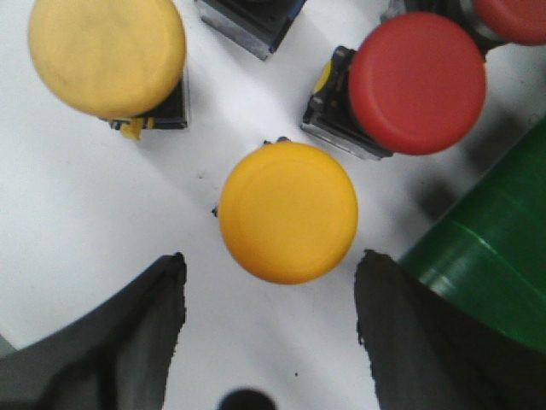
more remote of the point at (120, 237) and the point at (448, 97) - the point at (120, 237)
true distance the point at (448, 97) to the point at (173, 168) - 11.4 centimetres
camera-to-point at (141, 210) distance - 18.0 centimetres
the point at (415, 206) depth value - 19.4 centimetres
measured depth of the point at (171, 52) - 10.9 centimetres
